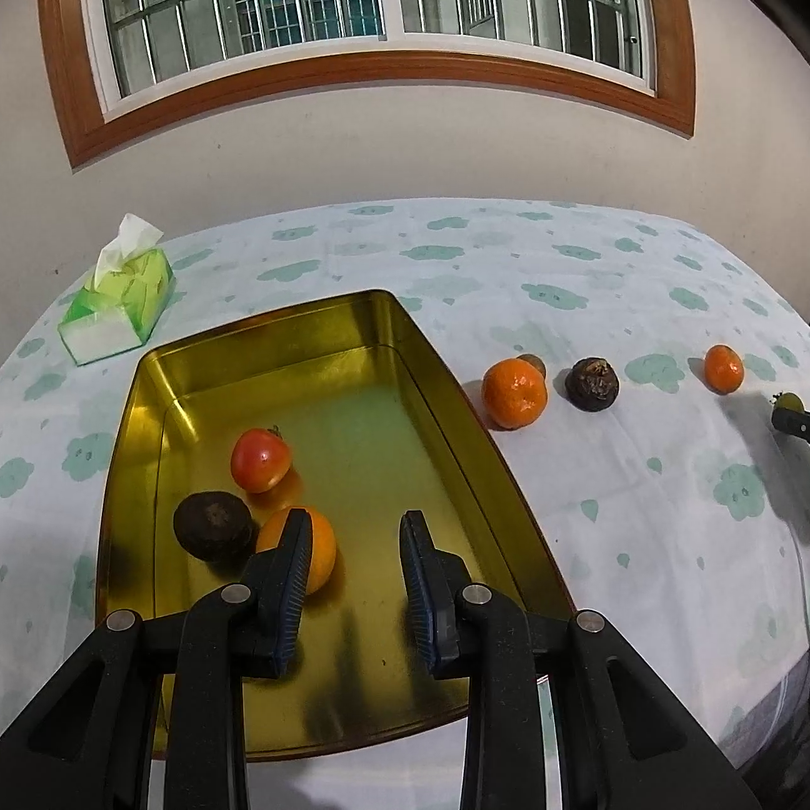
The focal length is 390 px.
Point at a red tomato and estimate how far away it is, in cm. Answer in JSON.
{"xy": [262, 459], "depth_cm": 19.3}
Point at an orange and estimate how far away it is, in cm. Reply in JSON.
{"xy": [512, 390], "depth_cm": 19.8}
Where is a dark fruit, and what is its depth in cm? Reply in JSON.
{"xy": [592, 382], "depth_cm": 20.9}
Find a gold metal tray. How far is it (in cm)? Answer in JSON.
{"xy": [384, 435], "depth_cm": 22.3}
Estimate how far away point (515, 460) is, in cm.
20.2
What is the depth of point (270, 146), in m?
0.619
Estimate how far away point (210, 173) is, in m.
0.648
